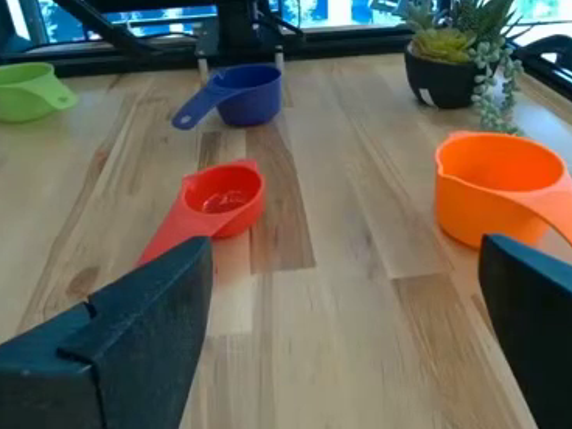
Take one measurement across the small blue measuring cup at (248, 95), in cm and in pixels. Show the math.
True size ≈ 8.9 cm
Edges: (194, 97), (281, 94)
Size in the image = √((281 - 194)² + (97 - 94)²) = 87 px
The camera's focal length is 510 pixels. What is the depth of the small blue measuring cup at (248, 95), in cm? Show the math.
Distance = focal length × true size / size in the image = 510 × 8.9 / 87 = 52.2 cm
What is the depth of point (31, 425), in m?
0.047
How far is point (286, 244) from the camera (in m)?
0.358
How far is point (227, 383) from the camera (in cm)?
25.9
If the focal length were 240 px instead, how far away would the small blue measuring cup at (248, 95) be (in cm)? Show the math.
Distance = focal length × true size / size in the image = 240 × 8.9 / 87 = 24.6 cm
